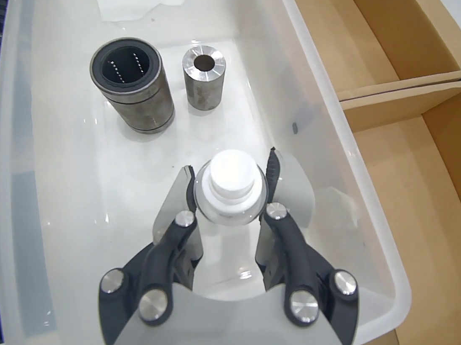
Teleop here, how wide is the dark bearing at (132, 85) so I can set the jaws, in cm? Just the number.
4.9
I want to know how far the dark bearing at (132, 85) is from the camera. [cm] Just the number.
14.3
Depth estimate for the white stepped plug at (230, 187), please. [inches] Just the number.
3.6
